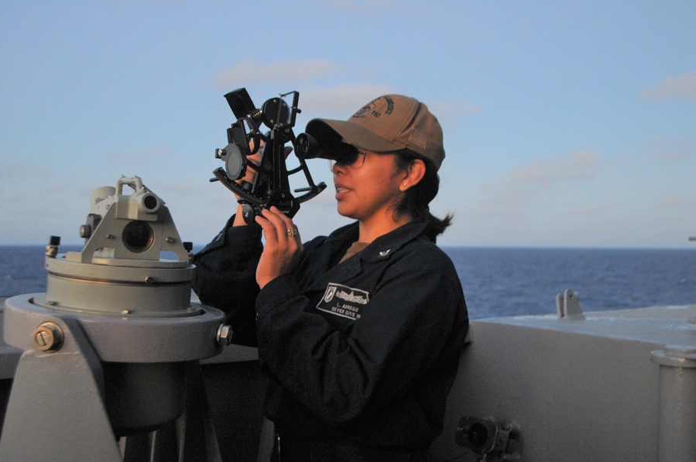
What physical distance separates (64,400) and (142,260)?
28cm

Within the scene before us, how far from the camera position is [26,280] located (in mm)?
27382

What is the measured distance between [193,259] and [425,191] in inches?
24.0

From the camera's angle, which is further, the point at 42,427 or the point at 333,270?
the point at 333,270

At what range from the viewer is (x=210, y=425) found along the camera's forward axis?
60.2 inches

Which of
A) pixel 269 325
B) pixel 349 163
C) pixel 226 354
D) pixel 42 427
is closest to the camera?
pixel 42 427

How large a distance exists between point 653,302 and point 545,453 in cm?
3327

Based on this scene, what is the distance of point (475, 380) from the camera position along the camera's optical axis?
7.91 ft

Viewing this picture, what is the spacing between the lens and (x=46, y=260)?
133 cm

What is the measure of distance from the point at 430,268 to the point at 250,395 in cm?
113

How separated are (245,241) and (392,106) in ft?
1.59

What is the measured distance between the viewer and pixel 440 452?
8.25 feet

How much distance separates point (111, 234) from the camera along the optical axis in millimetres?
1261

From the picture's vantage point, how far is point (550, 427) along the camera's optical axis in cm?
214

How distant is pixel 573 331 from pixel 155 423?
1291 mm

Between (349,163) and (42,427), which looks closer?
(42,427)

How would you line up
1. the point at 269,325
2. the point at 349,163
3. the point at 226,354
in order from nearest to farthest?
the point at 269,325, the point at 349,163, the point at 226,354

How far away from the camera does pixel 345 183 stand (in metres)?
1.65

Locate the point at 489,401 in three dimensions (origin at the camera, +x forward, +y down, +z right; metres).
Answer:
(2.34, 0.58, 0.48)

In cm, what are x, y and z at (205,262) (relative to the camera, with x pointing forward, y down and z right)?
(170, 8, -35)

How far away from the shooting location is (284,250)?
1497mm

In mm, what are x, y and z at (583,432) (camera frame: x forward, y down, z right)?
(2032, 591, 691)

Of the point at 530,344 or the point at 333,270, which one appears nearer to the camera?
the point at 333,270
